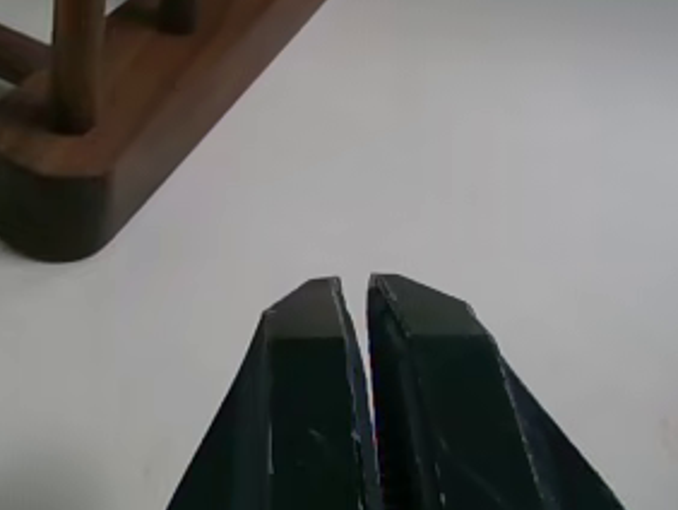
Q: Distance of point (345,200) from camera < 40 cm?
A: Yes.
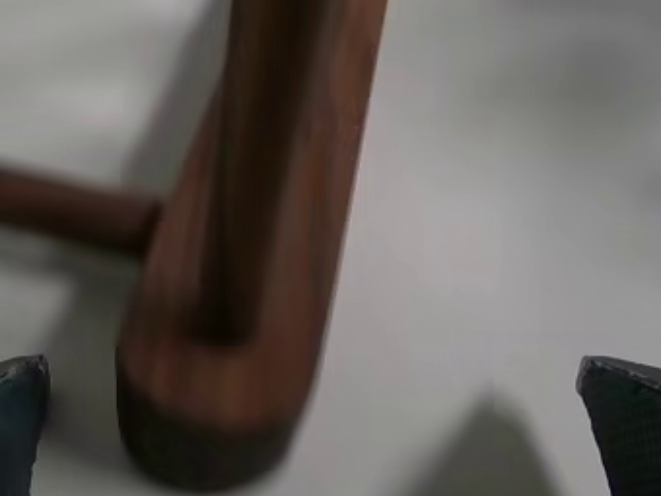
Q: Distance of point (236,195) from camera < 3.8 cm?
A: No.
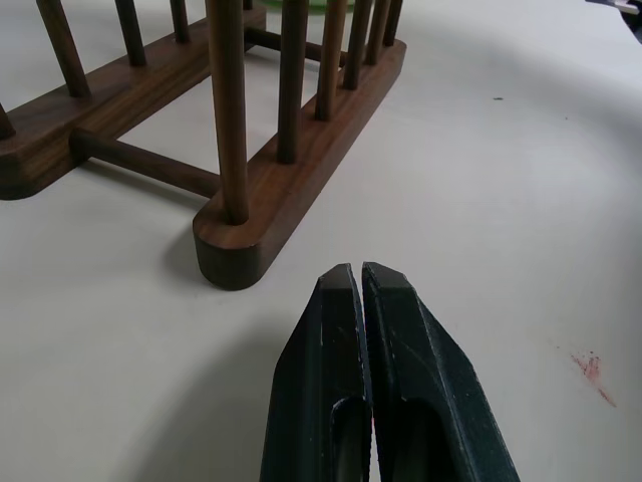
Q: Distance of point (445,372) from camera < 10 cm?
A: Yes.
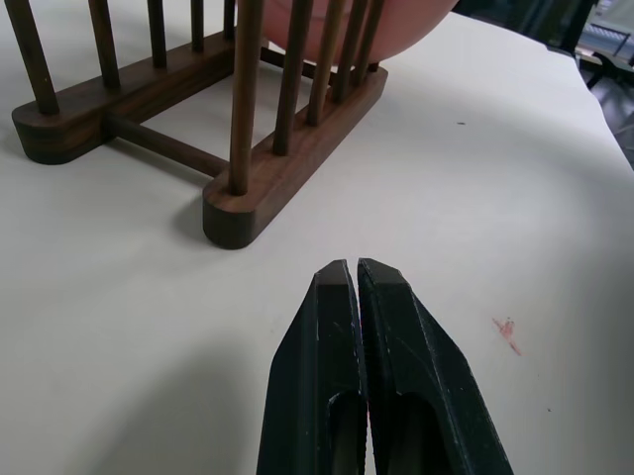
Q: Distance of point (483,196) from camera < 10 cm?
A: No.
